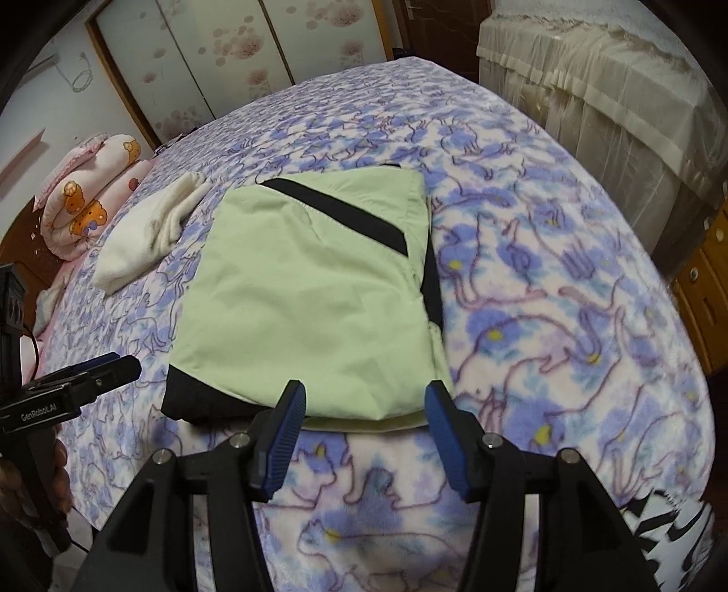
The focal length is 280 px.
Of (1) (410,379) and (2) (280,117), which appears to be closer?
(1) (410,379)

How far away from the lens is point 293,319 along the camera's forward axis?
226mm

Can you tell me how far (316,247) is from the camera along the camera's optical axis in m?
0.267

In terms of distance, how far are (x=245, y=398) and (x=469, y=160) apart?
40.0 cm

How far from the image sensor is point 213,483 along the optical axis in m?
0.054

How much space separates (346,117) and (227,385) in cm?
61.2

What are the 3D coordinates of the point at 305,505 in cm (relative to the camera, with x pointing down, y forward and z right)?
(15.5, 18.2, -4.8)

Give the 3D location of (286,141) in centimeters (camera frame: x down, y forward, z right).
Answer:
(-39.2, 53.3, -17.8)

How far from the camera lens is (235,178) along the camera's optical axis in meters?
0.492

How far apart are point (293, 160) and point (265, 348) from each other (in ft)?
1.311

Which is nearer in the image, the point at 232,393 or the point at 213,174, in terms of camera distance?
the point at 232,393

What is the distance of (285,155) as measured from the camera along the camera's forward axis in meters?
0.481

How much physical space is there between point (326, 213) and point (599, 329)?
11.88 inches

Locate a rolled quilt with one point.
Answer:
(86, 200)

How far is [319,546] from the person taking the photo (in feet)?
0.530

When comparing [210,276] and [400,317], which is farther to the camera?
[210,276]

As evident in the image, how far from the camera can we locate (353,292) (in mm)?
234

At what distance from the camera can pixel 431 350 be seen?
7.49 inches
